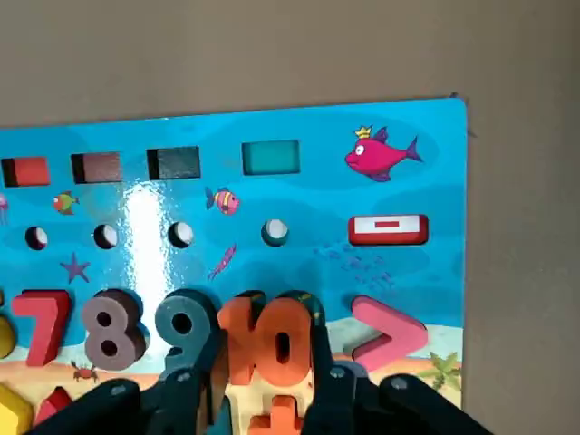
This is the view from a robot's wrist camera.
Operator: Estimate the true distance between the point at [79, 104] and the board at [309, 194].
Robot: 11.9 centimetres
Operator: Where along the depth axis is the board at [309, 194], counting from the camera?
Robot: 15.2 centimetres
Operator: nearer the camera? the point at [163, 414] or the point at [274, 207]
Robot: the point at [163, 414]
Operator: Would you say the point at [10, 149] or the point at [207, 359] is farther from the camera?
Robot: the point at [10, 149]
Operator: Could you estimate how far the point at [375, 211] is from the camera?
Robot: 15.0 centimetres
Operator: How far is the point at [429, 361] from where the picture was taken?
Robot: 15.6 centimetres
